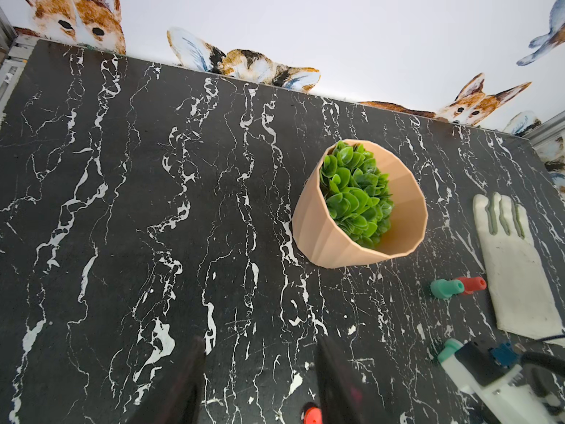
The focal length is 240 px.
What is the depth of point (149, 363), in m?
0.255
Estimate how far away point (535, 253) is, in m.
0.451
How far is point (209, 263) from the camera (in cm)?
30.9
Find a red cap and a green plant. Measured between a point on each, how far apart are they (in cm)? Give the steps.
Red cap: pixel (474, 284), depth ≈ 36.0 cm
Green plant: pixel (353, 183), depth ≈ 25.0 cm
Offset across the image ≈ 25.5 cm
Depth offset = 36.0 - 25.0 = 11.0 cm
Total distance = sqrt(offset across the image^2 + depth offset^2) = sqrt(25.5^2 + 11.0^2) = 27.8 cm
